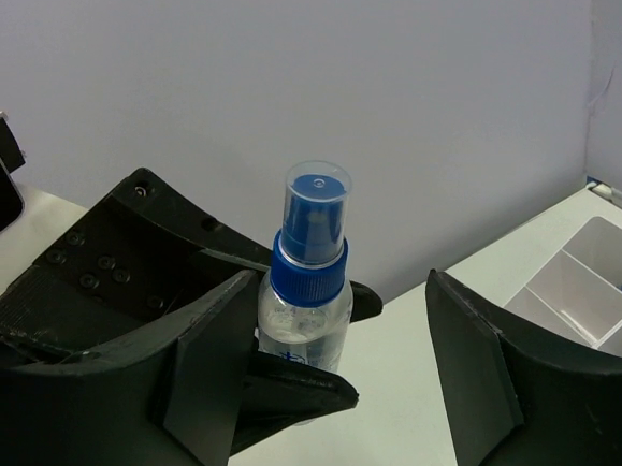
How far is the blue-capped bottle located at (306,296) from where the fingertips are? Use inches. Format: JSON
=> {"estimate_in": 1.2}
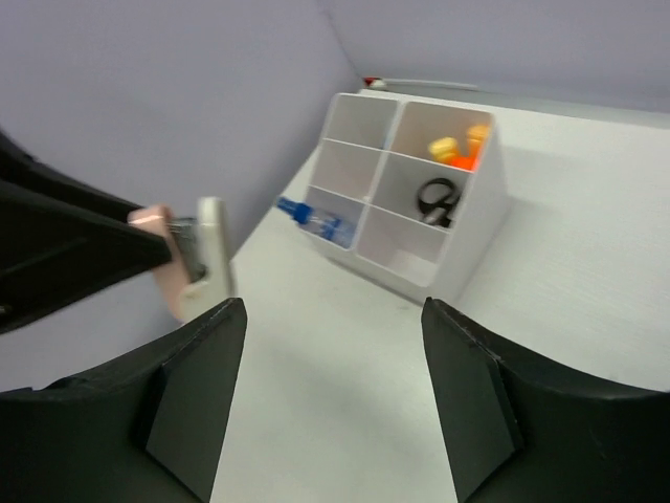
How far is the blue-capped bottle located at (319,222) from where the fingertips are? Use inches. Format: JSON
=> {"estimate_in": 13.1}
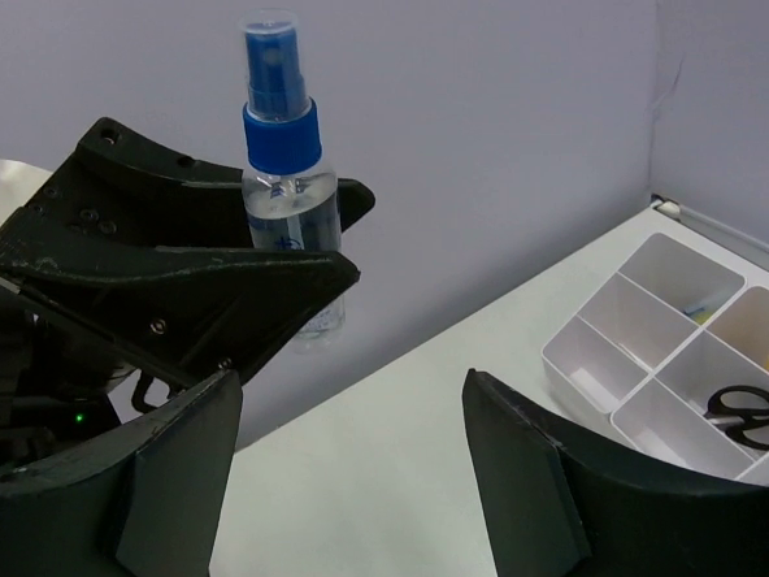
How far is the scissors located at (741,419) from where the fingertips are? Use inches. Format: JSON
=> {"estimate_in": 16.2}
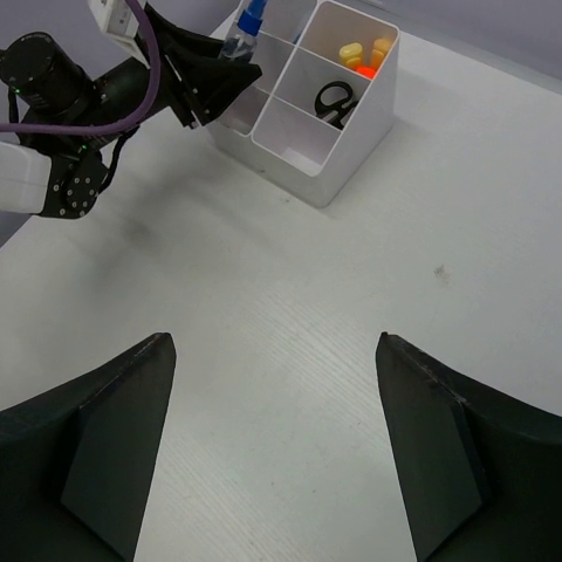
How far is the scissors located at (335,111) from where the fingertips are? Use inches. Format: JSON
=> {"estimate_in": 16.0}
